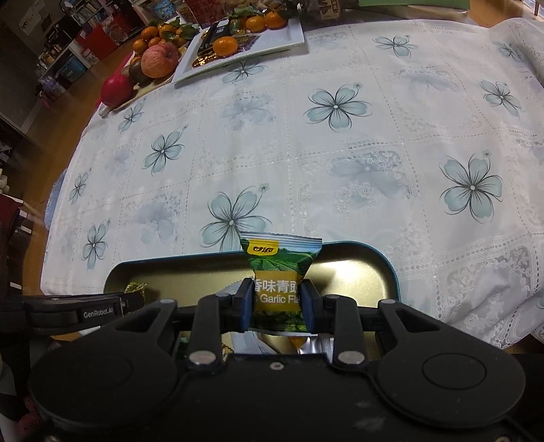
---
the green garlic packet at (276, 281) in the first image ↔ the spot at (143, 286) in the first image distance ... 20.4 cm
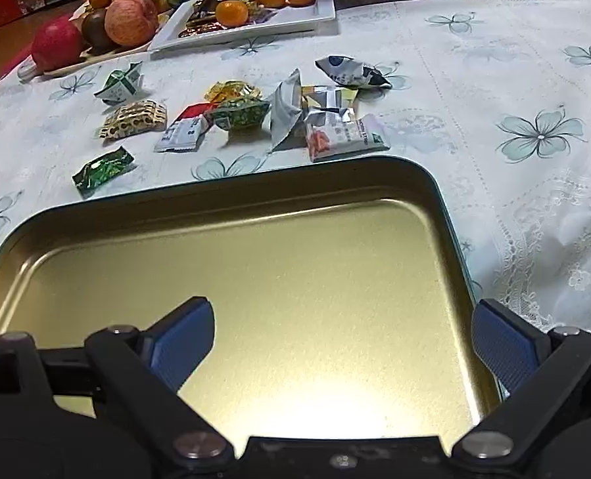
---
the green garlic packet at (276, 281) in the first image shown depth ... 13.6 cm
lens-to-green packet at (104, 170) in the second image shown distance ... 41.0 cm
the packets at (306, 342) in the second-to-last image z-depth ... 16.6 cm
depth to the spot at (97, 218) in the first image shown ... 34.2 cm
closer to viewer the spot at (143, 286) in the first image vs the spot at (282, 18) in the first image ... the spot at (143, 286) in the first image
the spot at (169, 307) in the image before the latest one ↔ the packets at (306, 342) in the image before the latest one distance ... 11.7 cm
